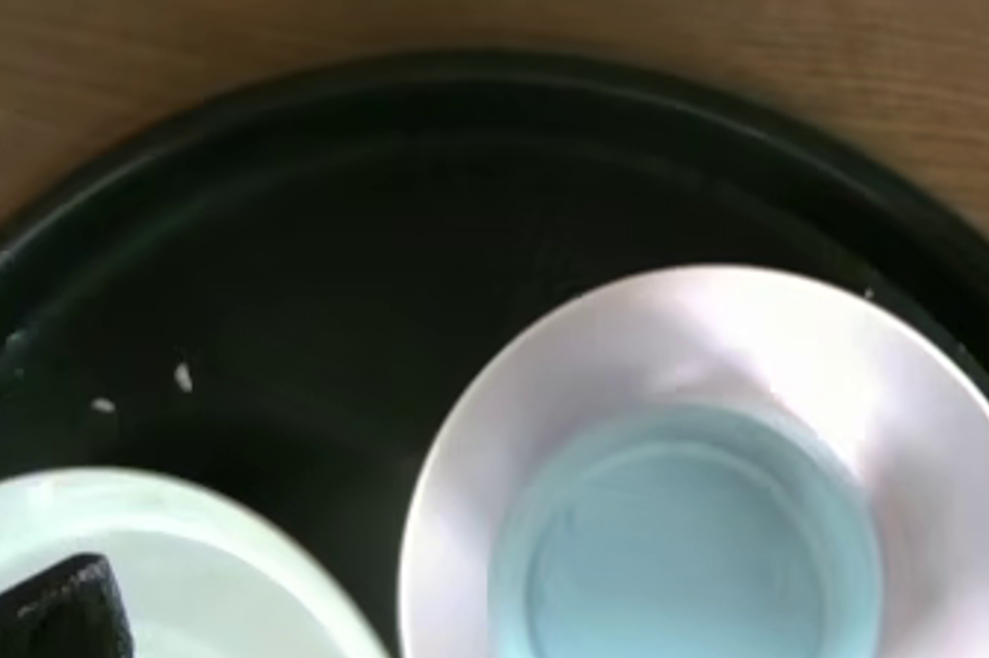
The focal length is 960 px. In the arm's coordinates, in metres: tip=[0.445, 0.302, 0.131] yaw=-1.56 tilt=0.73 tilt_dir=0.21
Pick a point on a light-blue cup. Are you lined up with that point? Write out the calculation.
Light-blue cup: pixel (683, 562)
Where the gripper would land if lowered straight down: (669, 570)
Error right in the image ~ 0.003 m
Error up in the image ~ 0.002 m
Image right, in the arm's axes = (cos(yaw), sin(yaw)) = (cos(-1.56), sin(-1.56)) = (0.011, -1.000)
Image up, in the arm's axes = (-sin(yaw), cos(yaw)) = (1.000, 0.011)
Move = error right * image right + error up * image up = 0.003 * (0.011, -1.000) + 0.002 * (1.000, 0.011) = (0.002, -0.003) m
Goal = tip + move = (0.445, 0.302) + (0.002, -0.003) = (0.447, 0.299) m
Distance to move = sqrt(0.002**2 + (-0.003)**2) = 0.004 m
Lined up (within 0.02 m)? 0.004 < 0.02, so yes
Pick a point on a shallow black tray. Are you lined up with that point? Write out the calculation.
Shallow black tray: pixel (308, 246)
Where the gripper would land if lowered straight down: (669, 570)
Error right in the image ~ -0.097 m
Error up in the image ~ 0.082 m
Image right, in the arm's axes = (cos(yaw), sin(yaw)) = (cos(-1.56), sin(-1.56)) = (0.011, -1.000)
Image up, in the arm's axes = (-sin(yaw), cos(yaw)) = (1.000, 0.011)
Move = error right * image right + error up * image up = -0.097 * (0.011, -1.000) + 0.082 * (1.000, 0.011) = (0.081, 0.098) m
Goal = tip + move = (0.445, 0.302) + (0.081, 0.098) = (0.526, 0.400) m
Distance to move = sqrt(0.081**2 + 0.098**2) = 0.127 m
Lined up (within 0.02 m)? 0.127 >= 0.02, so no
